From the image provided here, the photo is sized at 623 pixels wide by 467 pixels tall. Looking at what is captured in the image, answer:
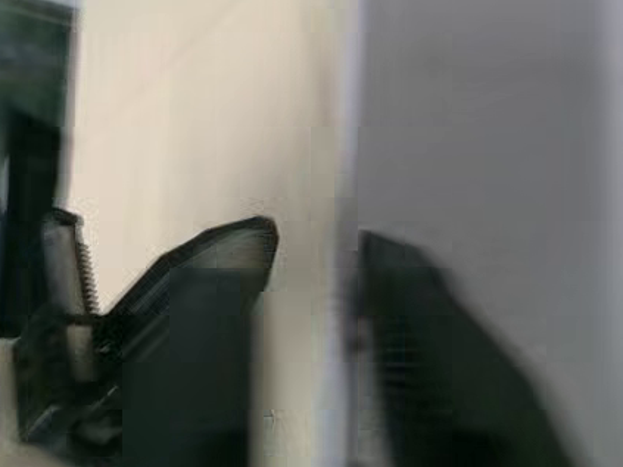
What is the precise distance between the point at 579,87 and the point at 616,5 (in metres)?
0.027

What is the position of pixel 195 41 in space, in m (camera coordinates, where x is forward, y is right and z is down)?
(0.415, -0.086, -0.141)

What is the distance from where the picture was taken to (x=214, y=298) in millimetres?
74

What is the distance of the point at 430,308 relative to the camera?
7.6 centimetres

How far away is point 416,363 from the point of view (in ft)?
0.230

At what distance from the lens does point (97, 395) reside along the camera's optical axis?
174 millimetres

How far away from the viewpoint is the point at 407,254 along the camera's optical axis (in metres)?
0.088

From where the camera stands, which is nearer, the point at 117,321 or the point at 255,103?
the point at 117,321

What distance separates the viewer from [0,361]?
17.5cm

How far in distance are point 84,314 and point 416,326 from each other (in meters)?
0.137

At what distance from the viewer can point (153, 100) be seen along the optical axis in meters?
0.473

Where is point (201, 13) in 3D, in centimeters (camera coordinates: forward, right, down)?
(40.8, -8.0, -15.9)

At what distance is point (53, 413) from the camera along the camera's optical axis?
0.169 metres

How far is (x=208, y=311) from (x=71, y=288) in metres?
0.131

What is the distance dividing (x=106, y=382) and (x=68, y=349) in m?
0.015

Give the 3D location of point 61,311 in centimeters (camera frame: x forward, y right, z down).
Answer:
(17.6, -7.8, 2.4)

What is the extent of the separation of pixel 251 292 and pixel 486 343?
30 mm

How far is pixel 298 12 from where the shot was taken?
31.3 cm

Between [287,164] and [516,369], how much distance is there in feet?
0.805

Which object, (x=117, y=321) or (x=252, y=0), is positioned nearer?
(x=117, y=321)
